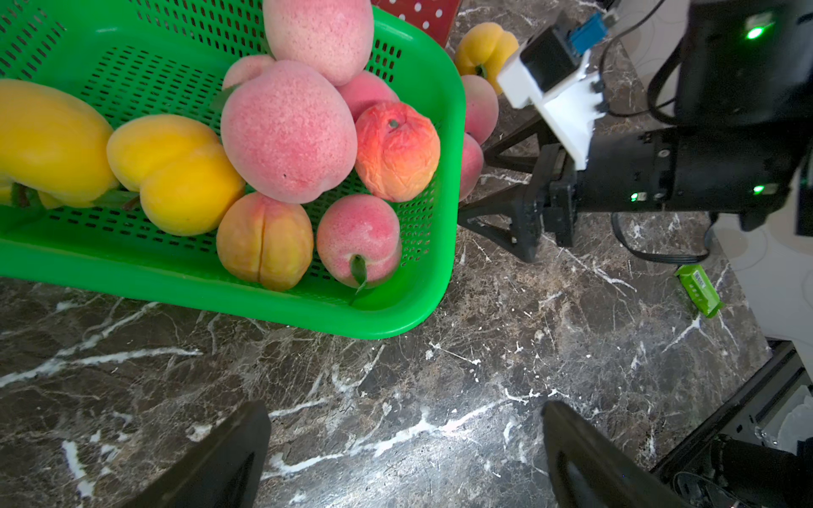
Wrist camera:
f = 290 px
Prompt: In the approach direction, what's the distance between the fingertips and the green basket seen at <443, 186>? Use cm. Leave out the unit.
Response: 17.2

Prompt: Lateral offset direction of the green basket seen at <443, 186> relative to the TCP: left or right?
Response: right

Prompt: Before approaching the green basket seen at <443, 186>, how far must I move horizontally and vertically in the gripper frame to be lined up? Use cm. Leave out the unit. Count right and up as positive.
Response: [3.4, 2.8]

